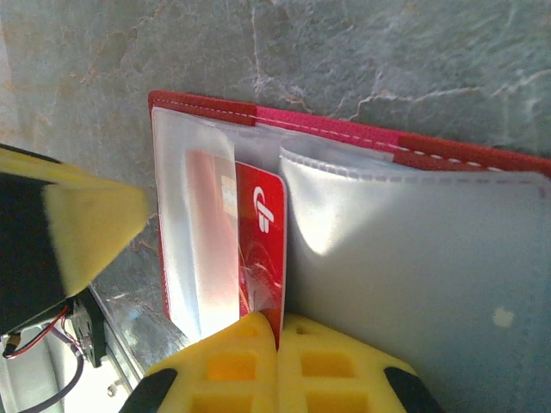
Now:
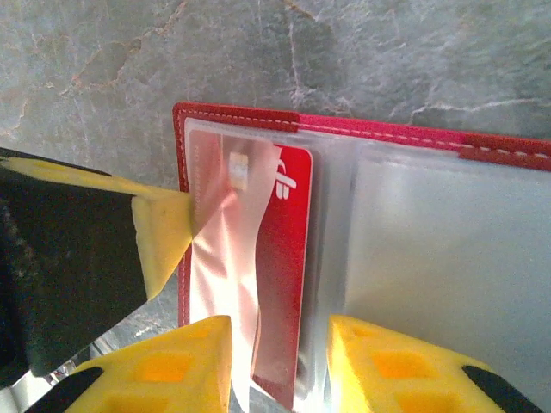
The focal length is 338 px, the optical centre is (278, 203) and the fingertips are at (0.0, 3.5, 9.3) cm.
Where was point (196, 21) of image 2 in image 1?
[178, 8]
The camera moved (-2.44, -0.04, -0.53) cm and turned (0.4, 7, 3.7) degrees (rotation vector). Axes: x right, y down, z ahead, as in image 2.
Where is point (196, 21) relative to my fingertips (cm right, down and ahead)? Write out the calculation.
Match in image 1: (178, 8)
Lens distortion: small
Without the rotation = (178, 8) rotated by (-0.4, -7, -3.7) degrees = (119, 10)
Parallax in x = 119 − 196 = -77 px
Pixels from centre = 119 − 278 = -159 px
Depth = (focal length × move right − pixels from centre × move ahead) ÷ parallax = (338 × (-2.44) − (-159) × (-0.53)) ÷ (-77) = (-824.72 − 84.27) ÷ (-77) = -908.99 ÷ (-77) = 11.8 cm
Right of the camera ≈ -2.9 cm
Down from the camera ≈ -6.5 cm
Offset = (right, down, depth) − fingertips = (-2.9, -6.5, 11.8) − (0.0, 3.5, 9.3) = (-2.9, -10.0, 2.5) cm
Between the fingers? no
